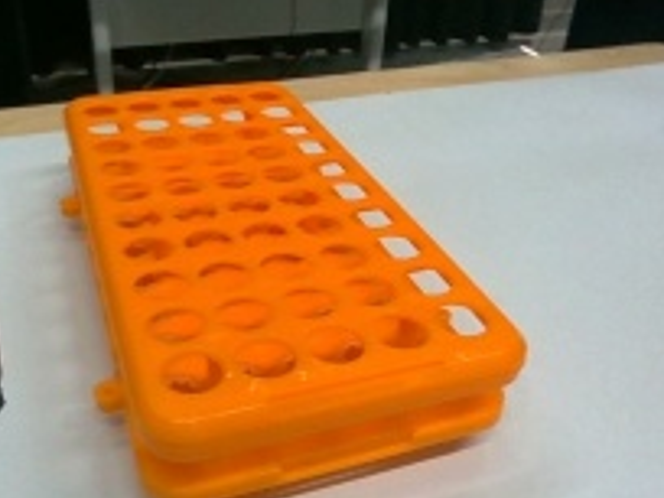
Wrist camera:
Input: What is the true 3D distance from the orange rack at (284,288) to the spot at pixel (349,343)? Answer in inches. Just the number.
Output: 1.3
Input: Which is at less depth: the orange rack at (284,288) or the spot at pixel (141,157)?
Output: orange rack at (284,288)
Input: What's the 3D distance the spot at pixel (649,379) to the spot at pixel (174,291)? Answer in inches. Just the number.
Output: 7.6
